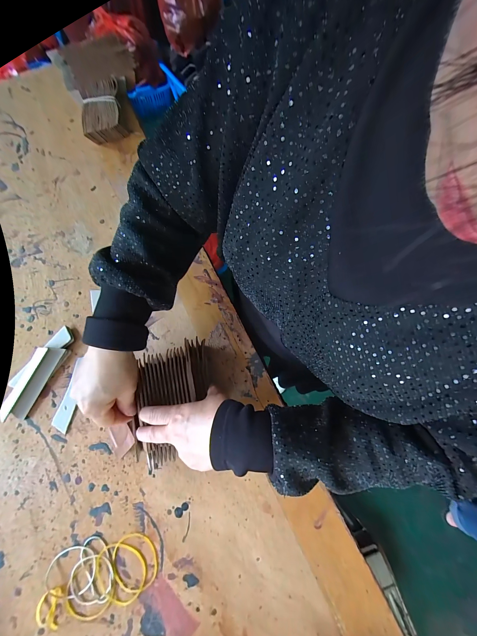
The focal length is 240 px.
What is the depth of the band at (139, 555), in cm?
30.8
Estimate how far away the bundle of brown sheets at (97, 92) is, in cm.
47.5
